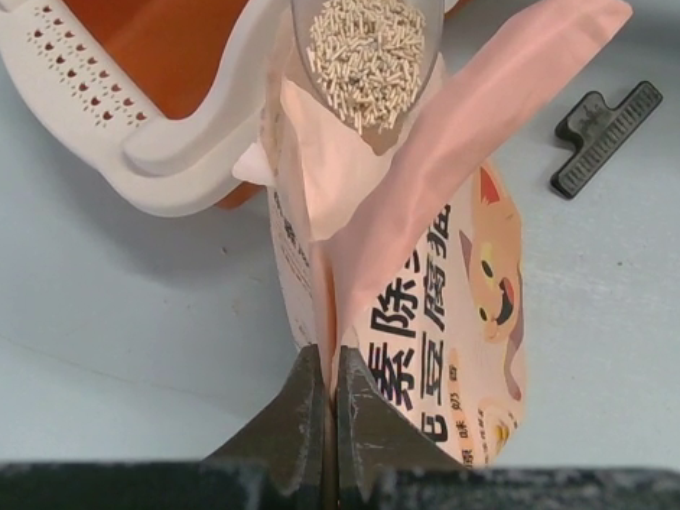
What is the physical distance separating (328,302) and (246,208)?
0.34 m

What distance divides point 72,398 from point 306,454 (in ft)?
1.41

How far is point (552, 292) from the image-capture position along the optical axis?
393 millimetres

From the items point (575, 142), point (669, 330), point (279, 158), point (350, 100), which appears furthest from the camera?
point (575, 142)

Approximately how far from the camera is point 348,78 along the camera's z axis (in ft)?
0.66

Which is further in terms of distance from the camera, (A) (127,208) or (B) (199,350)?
(A) (127,208)

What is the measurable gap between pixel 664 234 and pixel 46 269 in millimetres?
484

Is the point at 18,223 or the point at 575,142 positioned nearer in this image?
the point at 575,142

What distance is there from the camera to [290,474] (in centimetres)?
6.8

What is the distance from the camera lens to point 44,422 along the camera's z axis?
44.3 centimetres

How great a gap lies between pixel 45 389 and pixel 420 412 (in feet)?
1.19

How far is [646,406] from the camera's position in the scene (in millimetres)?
362

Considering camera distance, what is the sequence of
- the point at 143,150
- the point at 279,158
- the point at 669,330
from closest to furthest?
the point at 279,158 < the point at 143,150 < the point at 669,330

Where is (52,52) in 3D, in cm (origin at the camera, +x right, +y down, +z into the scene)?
(-20.0, -14.1, 39.5)

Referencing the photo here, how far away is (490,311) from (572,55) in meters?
0.18

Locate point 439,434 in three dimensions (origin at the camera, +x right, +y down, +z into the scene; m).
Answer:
(0.039, 0.071, 0.220)

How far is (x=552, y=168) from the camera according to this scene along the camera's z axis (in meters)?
0.42

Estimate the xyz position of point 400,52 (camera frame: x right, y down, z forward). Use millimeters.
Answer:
(22, -73, 207)

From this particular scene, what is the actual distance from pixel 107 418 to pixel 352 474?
419 mm

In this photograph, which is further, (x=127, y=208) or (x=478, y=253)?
(x=127, y=208)

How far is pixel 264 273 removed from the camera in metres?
0.44

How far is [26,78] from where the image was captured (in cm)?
39.3

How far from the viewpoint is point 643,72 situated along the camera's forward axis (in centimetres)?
42.1
